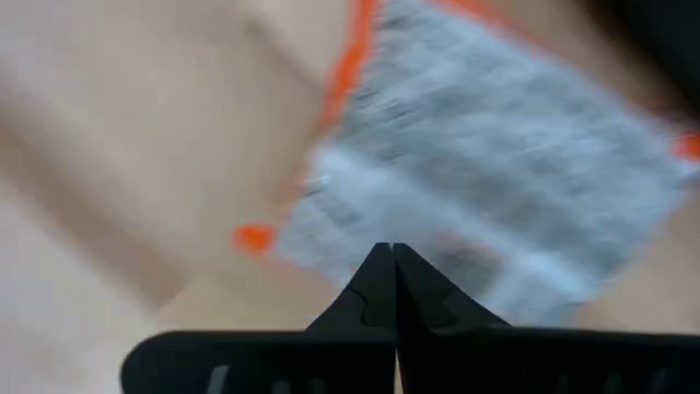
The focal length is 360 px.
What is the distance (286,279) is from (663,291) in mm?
150

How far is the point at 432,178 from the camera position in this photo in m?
0.135

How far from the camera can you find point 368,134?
13.3cm

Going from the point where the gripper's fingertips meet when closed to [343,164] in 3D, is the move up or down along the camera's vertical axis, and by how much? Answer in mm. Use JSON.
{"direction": "up", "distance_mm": 32}

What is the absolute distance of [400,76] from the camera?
0.129 metres

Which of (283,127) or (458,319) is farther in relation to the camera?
(283,127)

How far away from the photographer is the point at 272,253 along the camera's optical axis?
143mm

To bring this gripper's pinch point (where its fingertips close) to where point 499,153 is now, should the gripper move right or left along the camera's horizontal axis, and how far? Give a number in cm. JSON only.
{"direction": "right", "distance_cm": 4.3}

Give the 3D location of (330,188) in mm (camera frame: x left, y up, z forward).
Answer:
(9, 4, 137)

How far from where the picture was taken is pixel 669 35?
0.390 ft

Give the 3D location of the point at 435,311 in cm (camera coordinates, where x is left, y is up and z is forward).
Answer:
(-1.5, -2.1, 6.6)

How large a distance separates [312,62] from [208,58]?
39mm

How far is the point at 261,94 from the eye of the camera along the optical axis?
13.3cm

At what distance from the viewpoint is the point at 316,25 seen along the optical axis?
127 millimetres

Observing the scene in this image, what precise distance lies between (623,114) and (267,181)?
0.439ft

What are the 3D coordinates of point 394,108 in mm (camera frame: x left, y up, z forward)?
(-14, 34, 131)

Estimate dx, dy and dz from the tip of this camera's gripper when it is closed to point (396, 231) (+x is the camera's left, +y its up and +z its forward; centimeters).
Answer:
(-0.6, 0.6, 3.0)

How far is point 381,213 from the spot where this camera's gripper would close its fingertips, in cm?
3.2

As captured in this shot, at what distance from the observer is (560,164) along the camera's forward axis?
0.430ft

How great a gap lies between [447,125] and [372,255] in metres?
0.063

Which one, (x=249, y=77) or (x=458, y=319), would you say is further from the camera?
(x=249, y=77)

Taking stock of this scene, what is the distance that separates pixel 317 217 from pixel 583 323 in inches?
4.56

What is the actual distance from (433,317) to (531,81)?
0.102 m

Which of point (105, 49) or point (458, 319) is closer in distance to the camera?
point (458, 319)

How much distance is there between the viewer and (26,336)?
15.6 cm
